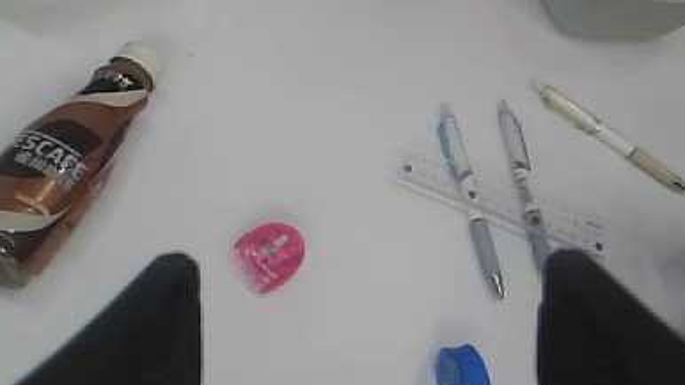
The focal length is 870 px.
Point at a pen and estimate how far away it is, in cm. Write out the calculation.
Location: (448, 126)
Opposite edges: (440, 108), (501, 297)
Size in the image = √((501 − 440)² + (297 − 108)²) = 199 px
Physical size ≈ 14.6 cm
Depth = focal length × physical size ÷ size in the image = 870 × 14.6 ÷ 199 = 63.8 cm
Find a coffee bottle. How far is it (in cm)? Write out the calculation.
Location: (29, 201)
Opposite edges: (24, 129), (98, 191)
Size in the image = √((98 − 24)² + (191 − 129)²) = 97 px
Physical size ≈ 5.3 cm
Depth = focal length × physical size ÷ size in the image = 870 × 5.3 ÷ 97 = 47.5 cm
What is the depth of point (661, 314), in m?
0.623
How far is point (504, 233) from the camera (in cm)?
61.8
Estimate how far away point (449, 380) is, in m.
0.530
